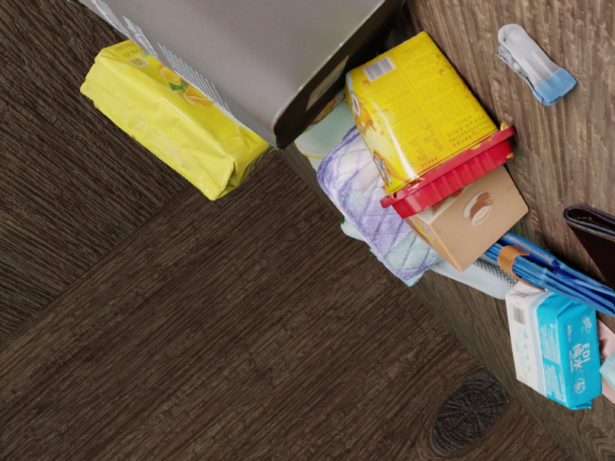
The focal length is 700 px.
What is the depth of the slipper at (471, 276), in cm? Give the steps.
Opposite edges: (345, 219), (511, 288)
Actual size parallel to the image plane: about 23.4 cm
Size in pixels = sqrt((511 - 345)^2 + (288 - 219)^2) = 180 px
Distance from the camera = focal length * actual size / size in pixels = 700 * 23.4 / 180 = 91.0 cm
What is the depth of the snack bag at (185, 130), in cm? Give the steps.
Opposite edges: (96, 55), (247, 176)
Actual size parallel to the image plane: about 18.5 cm
Size in pixels = sqrt((247 - 96)^2 + (176 - 55)^2) = 193 px
Distance from the camera = focal length * actual size / size in pixels = 700 * 18.5 / 193 = 67.1 cm
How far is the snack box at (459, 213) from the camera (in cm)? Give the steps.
Opposite edges: (428, 245), (520, 192)
Actual size parallel to the image plane: about 10.4 cm
Size in pixels = sqrt((520 - 428)^2 + (245 - 192)^2) = 106 px
Distance from the camera = focal length * actual size / size in pixels = 700 * 10.4 / 106 = 68.7 cm
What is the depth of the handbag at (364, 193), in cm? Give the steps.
Opposite edges: (333, 149), (418, 279)
Actual size parallel to the image plane: about 17.2 cm
Size in pixels = sqrt((418 - 333)^2 + (279 - 149)^2) = 155 px
Distance from the camera = focal length * actual size / size in pixels = 700 * 17.2 / 155 = 77.7 cm
